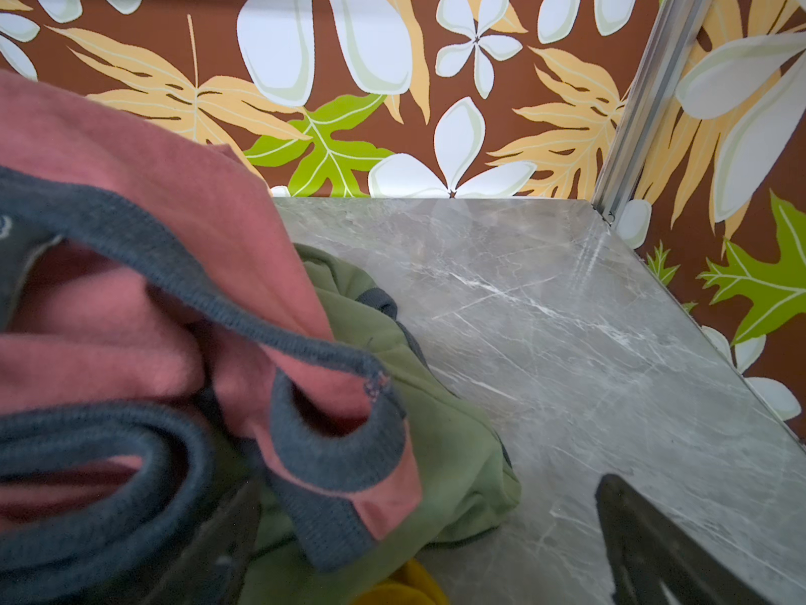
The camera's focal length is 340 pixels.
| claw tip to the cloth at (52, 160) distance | 12.3 cm |
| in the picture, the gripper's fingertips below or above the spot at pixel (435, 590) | above |
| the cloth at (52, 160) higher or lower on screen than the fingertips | higher |
